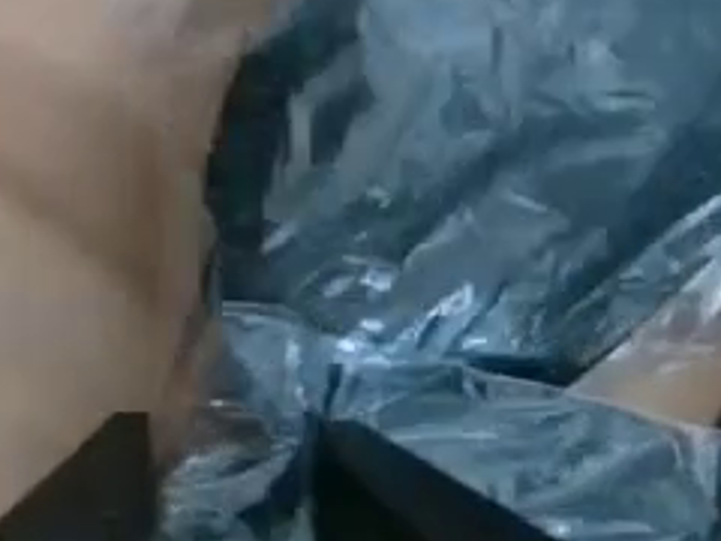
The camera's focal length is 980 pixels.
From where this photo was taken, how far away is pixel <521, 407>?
5.7 inches
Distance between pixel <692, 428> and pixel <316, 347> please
2.8 inches
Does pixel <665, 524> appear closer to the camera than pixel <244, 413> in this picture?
No
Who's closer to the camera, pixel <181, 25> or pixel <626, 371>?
Pixel <181, 25>
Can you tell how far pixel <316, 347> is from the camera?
4.9 inches
